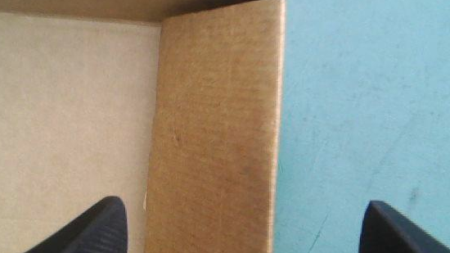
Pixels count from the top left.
[request] what correction lines the end effector up with the box at [96, 42]? horizontal and vertical
Options: right 10 centimetres, then down 3 centimetres | right 10 centimetres, then up 3 centimetres | left 10 centimetres, then up 3 centimetres | left 10 centimetres, then down 3 centimetres
[reply] left 10 centimetres, then up 3 centimetres
[request] How much approach distance remains between the fingertips and the box at [96, 42]?
Options: 17 centimetres | 9 centimetres | 34 centimetres | 68 centimetres
[reply] 17 centimetres
